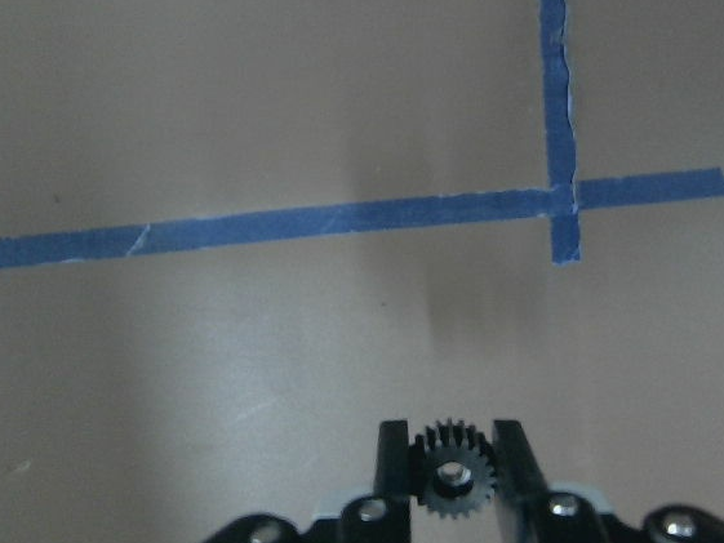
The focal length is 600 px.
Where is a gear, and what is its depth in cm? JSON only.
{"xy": [452, 452], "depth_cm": 14.4}
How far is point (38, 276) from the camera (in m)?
0.194
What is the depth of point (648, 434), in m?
0.213
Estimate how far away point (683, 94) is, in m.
0.198
